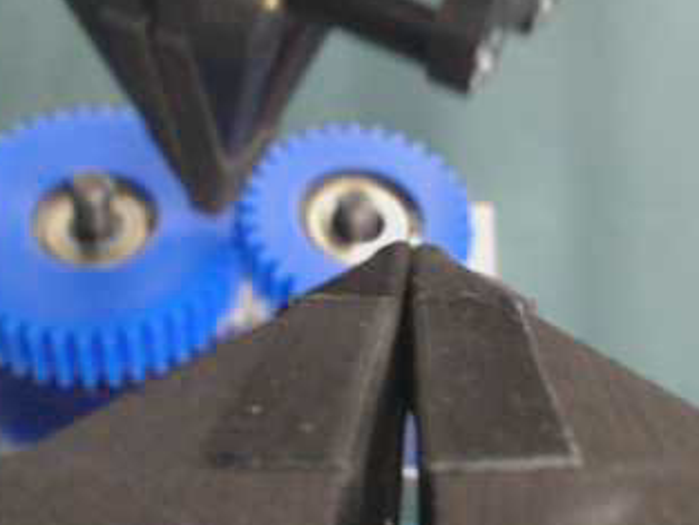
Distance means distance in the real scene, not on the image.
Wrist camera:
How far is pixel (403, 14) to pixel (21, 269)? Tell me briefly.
Close to 4.6 inches.
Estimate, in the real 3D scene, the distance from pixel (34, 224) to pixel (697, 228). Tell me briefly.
About 7.5 inches.
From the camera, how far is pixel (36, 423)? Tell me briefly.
Roughly 13.9 inches from the viewpoint.
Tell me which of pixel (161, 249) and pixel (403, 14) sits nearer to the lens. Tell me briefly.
pixel (403, 14)
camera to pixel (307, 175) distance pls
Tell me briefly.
Roughly 13.2 inches from the viewpoint.
